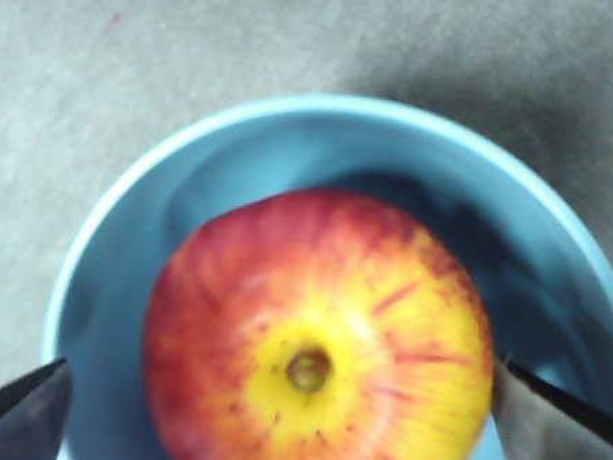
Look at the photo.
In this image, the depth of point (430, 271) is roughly 0.118 metres.
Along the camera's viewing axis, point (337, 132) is 0.135 metres out.
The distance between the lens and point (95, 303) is 0.144 metres.
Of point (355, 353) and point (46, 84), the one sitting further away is point (46, 84).
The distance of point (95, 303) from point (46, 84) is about 0.089 metres.
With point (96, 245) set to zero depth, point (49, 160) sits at 0.064 metres.
